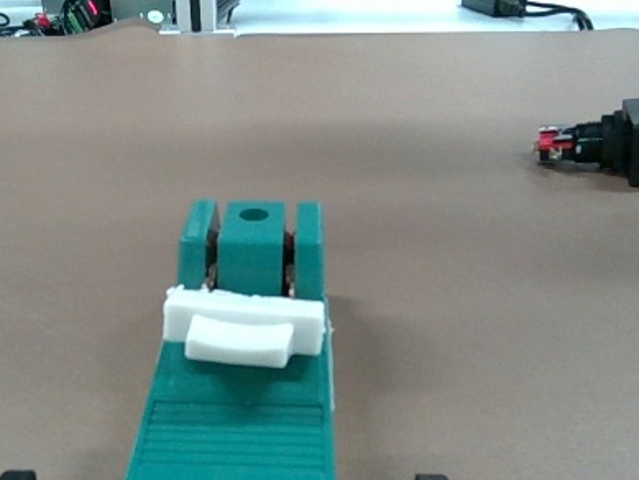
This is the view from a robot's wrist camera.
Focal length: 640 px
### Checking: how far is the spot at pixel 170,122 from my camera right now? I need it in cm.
approx. 42.1 cm

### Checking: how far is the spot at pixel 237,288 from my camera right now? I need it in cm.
approx. 17.8 cm

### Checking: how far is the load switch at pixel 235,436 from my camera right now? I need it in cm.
approx. 13.6 cm

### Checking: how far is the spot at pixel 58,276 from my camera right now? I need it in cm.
approx. 24.6 cm

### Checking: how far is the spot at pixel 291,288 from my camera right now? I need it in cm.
approx. 18.0 cm

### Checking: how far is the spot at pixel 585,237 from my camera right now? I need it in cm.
approx. 29.2 cm

